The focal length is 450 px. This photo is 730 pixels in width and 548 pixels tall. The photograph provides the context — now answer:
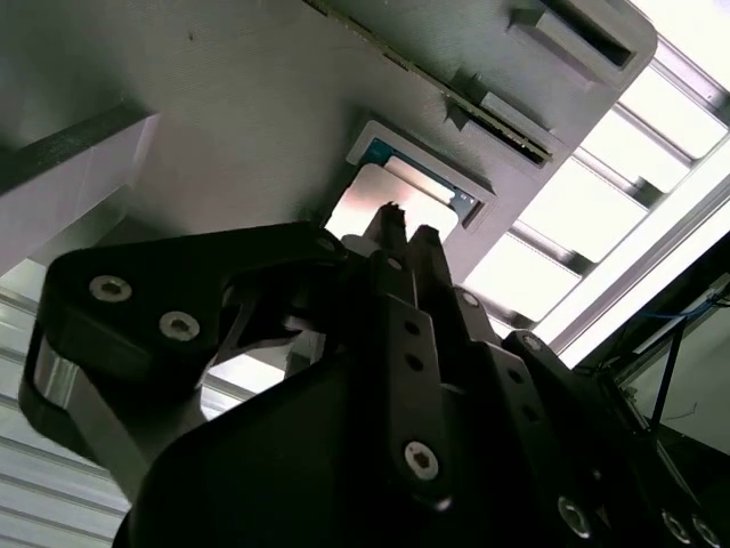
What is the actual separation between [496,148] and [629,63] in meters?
0.044

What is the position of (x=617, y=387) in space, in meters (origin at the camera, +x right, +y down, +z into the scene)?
(0.640, 0.290, 1.128)

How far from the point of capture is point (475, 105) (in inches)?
5.43

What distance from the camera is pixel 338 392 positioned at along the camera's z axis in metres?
0.079

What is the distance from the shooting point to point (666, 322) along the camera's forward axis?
1034 mm

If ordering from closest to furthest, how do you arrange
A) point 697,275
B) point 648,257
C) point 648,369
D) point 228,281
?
1. point 228,281
2. point 648,257
3. point 697,275
4. point 648,369

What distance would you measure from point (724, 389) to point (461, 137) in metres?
1.436

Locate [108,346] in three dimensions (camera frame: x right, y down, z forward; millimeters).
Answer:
(-39, 11, 68)

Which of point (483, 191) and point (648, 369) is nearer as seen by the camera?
point (483, 191)

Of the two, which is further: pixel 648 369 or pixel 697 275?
pixel 648 369

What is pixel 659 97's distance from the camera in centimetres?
16.7

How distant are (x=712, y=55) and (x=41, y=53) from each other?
0.236m

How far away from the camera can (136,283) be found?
0.077 m

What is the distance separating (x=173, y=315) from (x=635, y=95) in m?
0.177

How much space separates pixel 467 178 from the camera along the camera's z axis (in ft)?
0.542

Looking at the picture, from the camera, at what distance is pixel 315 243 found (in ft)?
0.374

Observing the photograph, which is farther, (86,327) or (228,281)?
(228,281)

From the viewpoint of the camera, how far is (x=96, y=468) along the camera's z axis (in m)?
0.290

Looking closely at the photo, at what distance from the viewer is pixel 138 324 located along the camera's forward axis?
2.75 inches

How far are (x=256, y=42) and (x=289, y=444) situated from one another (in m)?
0.137

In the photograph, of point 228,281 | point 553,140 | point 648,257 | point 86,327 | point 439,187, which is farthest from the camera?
point 648,257

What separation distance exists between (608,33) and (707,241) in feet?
0.391

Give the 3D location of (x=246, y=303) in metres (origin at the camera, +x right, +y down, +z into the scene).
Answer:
(-0.026, 0.007, 0.101)
